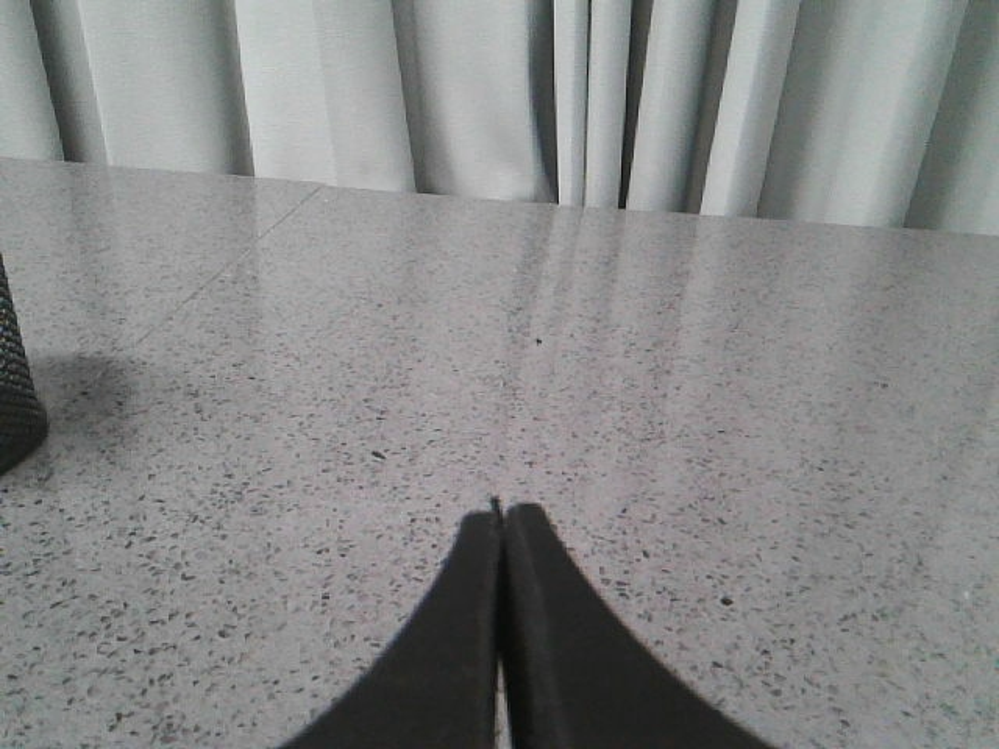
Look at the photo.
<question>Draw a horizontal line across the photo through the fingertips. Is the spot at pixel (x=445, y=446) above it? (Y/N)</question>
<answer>Y</answer>
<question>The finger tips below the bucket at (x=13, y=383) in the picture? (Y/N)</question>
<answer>Y</answer>
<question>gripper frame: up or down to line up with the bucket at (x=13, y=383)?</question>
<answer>down</answer>
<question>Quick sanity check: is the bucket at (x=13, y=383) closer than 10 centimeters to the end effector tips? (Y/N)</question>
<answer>N</answer>
